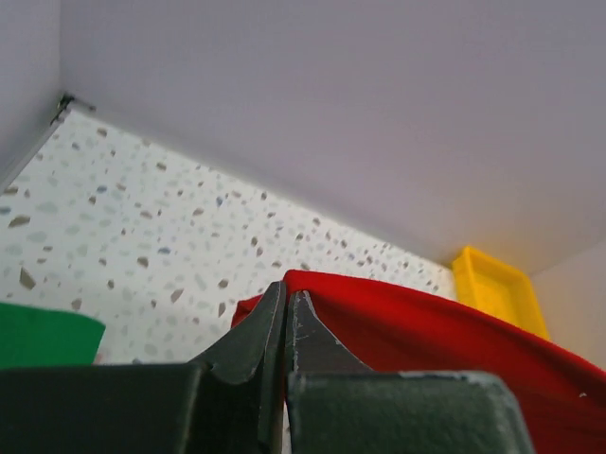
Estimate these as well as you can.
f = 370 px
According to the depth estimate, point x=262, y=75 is 61.2 cm from the camera.
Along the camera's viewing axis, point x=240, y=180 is 76.2 cm out.
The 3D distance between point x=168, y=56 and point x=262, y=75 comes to 15.6 cm.
